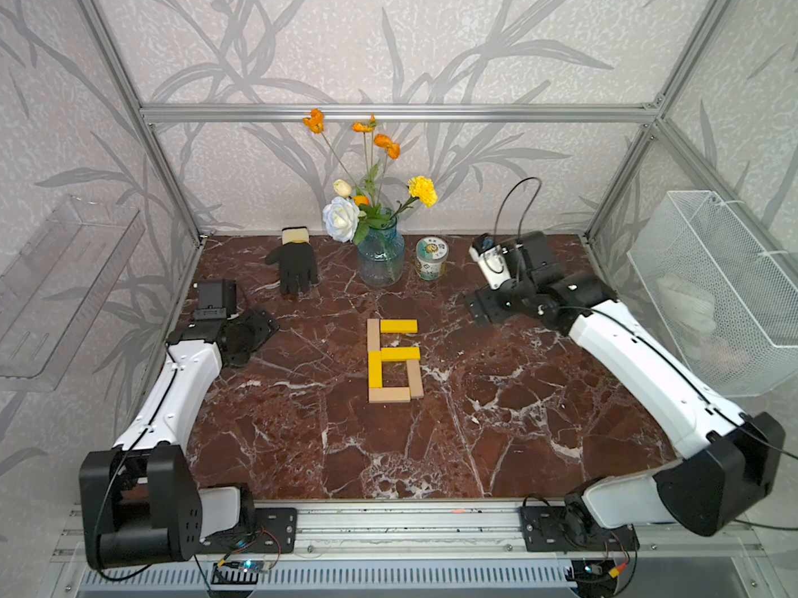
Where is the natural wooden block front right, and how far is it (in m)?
(414, 383), 0.925 m
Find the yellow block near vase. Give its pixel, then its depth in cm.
(385, 326), 102.2 cm
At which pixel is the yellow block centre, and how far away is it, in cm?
(389, 353), 98.0 cm
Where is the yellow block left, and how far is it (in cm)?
(375, 359), 96.6 cm
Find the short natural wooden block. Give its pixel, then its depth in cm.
(372, 325), 102.0 cm
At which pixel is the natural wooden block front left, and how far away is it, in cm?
(400, 395), 91.2 cm
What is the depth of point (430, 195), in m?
0.913
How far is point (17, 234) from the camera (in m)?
0.666
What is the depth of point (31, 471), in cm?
69.1
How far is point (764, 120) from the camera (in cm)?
73.0
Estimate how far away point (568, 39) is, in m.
0.865
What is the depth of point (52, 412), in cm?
73.9
